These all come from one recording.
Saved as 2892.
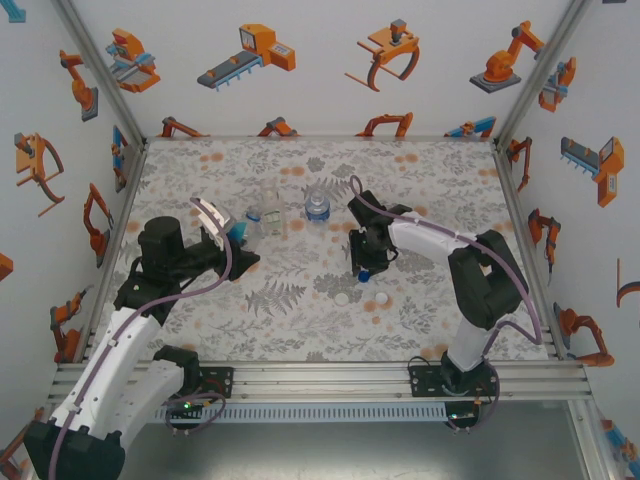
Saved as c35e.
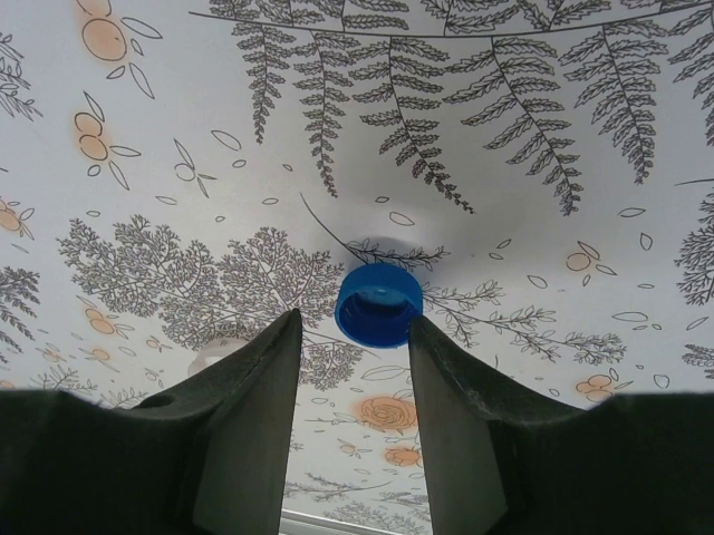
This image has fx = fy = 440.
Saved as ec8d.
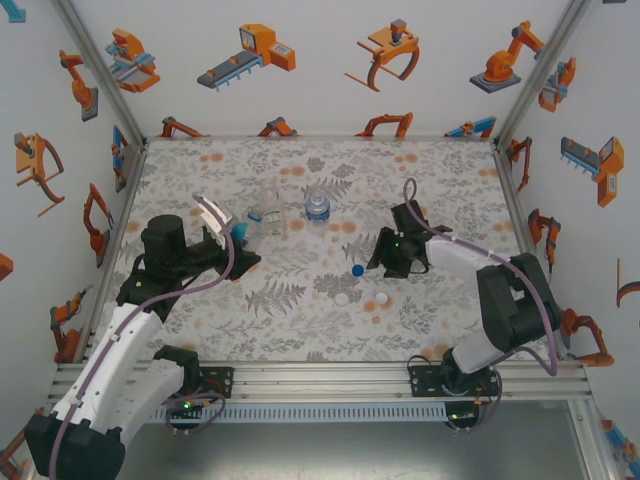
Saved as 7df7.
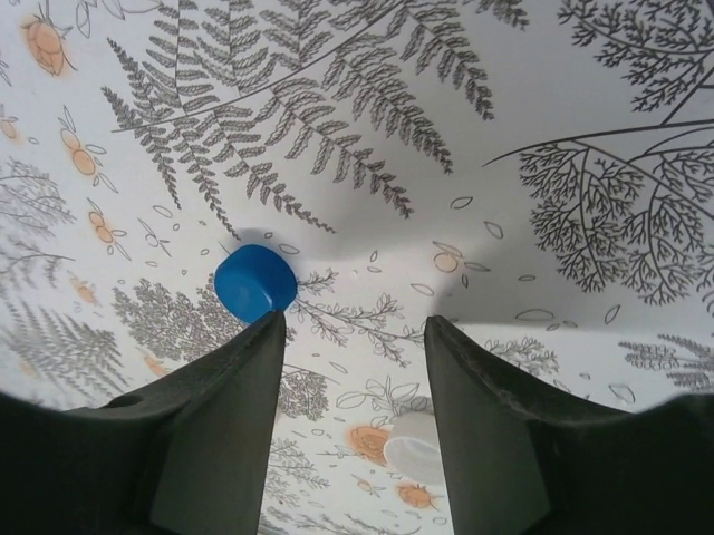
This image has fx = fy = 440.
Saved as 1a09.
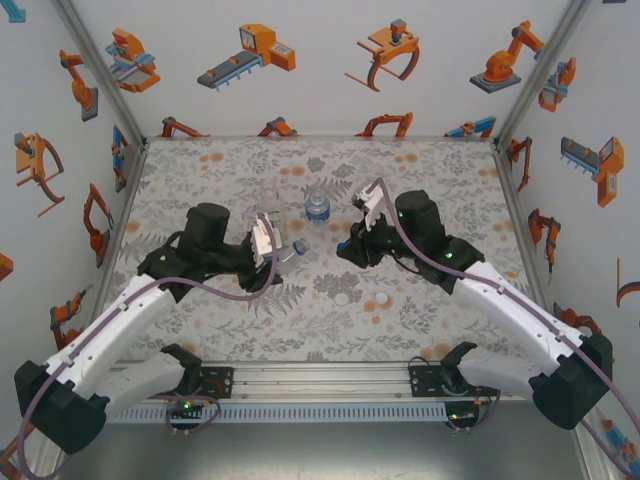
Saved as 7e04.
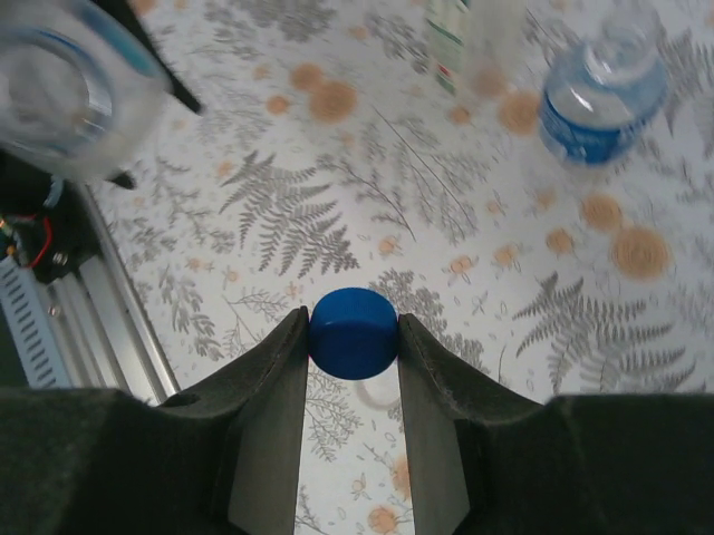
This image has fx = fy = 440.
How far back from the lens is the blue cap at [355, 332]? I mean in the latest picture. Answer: 13.4 cm.
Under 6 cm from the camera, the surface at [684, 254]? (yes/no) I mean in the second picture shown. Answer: No.
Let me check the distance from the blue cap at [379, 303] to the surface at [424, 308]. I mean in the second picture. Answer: 1.7 cm.
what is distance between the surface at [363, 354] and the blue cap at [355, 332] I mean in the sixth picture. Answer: 0.9 cm.
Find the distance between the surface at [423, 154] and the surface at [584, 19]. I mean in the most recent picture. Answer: 18.5 cm.
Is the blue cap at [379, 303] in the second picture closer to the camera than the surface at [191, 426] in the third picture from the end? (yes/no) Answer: No.
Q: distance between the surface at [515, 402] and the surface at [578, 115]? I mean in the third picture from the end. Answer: 6.9 cm.
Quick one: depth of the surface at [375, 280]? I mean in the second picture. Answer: 15.0 cm.
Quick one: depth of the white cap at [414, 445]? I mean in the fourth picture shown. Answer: 18.9 cm.
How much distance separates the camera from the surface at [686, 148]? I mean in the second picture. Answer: 11.4 cm.
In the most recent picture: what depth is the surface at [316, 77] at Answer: 42.7 cm.
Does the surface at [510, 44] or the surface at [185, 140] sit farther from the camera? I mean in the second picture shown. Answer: The surface at [185, 140].
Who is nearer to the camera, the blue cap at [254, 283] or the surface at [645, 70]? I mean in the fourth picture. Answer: The surface at [645, 70].
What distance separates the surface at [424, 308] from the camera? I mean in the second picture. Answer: 16.4 cm.
